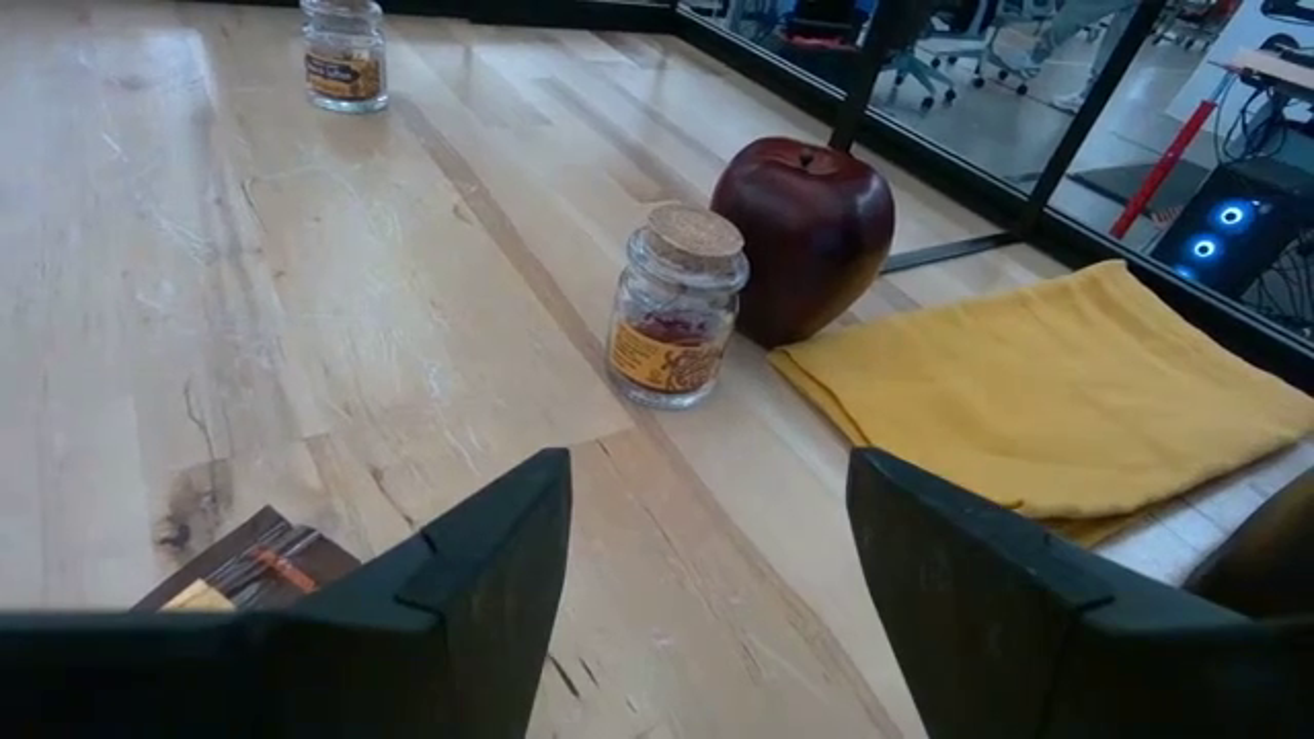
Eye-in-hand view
Measuring sideways from the yellow cloth at [1058, 397], which edge of the frame, right or left, could a ruler reach in the shortest distance?
Answer:
right
Which way should I slide the picture under the crop box to centre the yellow cloth at [1058, 397], right or left?
Answer:
left
